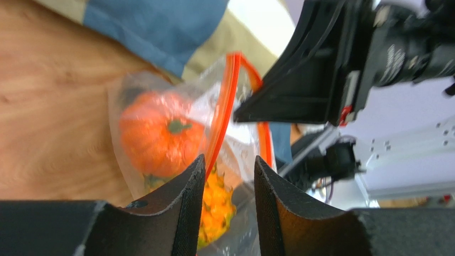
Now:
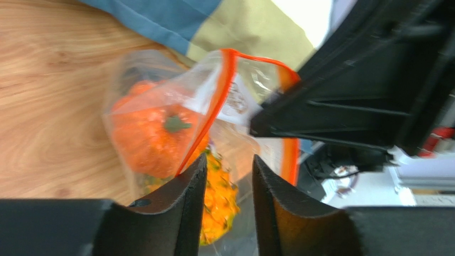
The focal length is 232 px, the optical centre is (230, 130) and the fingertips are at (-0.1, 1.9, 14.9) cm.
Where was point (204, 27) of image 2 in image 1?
[197, 53]
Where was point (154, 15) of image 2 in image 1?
[156, 42]
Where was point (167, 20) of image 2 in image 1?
[166, 46]
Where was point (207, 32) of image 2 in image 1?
[200, 57]
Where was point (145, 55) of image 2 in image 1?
[144, 76]
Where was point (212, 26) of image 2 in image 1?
[204, 52]
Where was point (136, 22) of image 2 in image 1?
[139, 47]
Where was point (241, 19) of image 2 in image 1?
[228, 47]
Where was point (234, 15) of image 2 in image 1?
[223, 44]
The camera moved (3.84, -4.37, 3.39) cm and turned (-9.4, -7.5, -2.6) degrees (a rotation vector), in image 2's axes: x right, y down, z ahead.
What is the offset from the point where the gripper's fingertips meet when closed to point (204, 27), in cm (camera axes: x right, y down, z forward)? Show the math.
Match in image 1: (197, 53)
Lens distortion: small
With the camera's turn undone = (197, 53) rotated by (9.4, 7.5, 2.6) degrees = (231, 8)
Disparity in x = 231 − 204 = 27 px
Pixels from centre = 231 − 230 = 1 px
Depth = (focal length × move right − pixels from centre × move ahead) / disparity = (232 × 3.84 − 1 × 3.39) / 27 = (890.88 − 3.39) / 27 = 887.49 / 27 = 32.9 cm
Right of the camera = (x − centre x) × depth / focal length = (204 − 230) × 32.9 / 232 = -3.7 cm
Down from the camera = (y − centre y) × depth / focal length = (27 − 130) × 32.9 / 232 = -14.6 cm
Offset = (right, down, depth) − fingertips = (-3.7, -14.6, 32.9) − (-0.1, 1.9, 14.9) = (-3.6, -16.5, 18.0) cm
Is that point where the fingertips would close? no
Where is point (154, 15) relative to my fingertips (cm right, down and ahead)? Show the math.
Match in image 1: (156, 42)
Lens distortion: small
With the camera's turn undone = (156, 42) rotated by (9.4, 7.5, 2.6) degrees = (189, -4)
Disparity in x = 189 − 154 = 35 px
Pixels from centre = 189 − 230 = -41 px
Depth = (focal length × move right − pixels from centre × move ahead) / disparity = (232 × 3.84 − (-41) × 3.39) / 35 = (890.88 − (-138.99)) / 35 = 1029.87 / 35 = 29.4 cm
Right of the camera ≈ -9.8 cm
Down from the camera ≈ -14.7 cm
Offset = (right, down, depth) − fingertips = (-9.8, -14.7, 29.4) − (-0.1, 1.9, 14.9) = (-9.7, -16.6, 14.5) cm
Is that point where the fingertips would close? no
